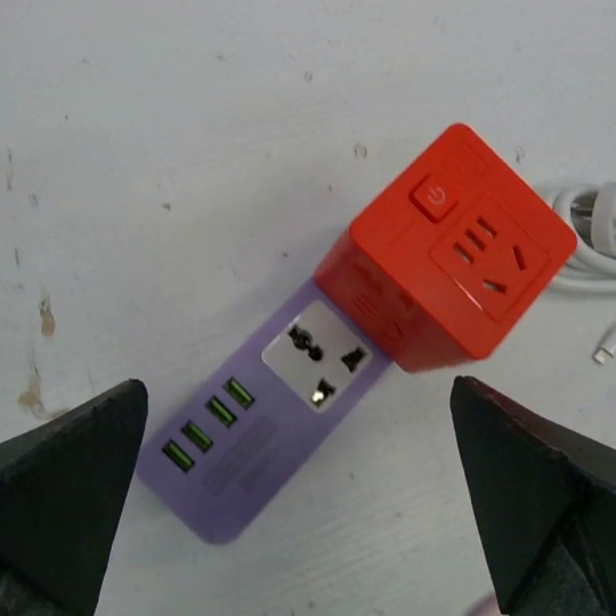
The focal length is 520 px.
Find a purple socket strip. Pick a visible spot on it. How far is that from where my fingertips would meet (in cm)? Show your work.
Where the fingertips would meet: at (300, 386), depth ≈ 14.8 cm
Purple socket strip: at (245, 459), depth ≈ 19.0 cm
Ahead = object depth − fingertip depth = 19.0 − 14.8 = 4.2 cm
Right of the fingertips ≈ -2.3 cm
Down from the fingertips ≈ 3.4 cm
Distance = √(ahead² + right² + down²) = √(4.2² + (-2.3)² + 3.4²) = 5.9 cm
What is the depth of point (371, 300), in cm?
17.7
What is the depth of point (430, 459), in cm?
23.7
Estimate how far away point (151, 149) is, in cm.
23.5
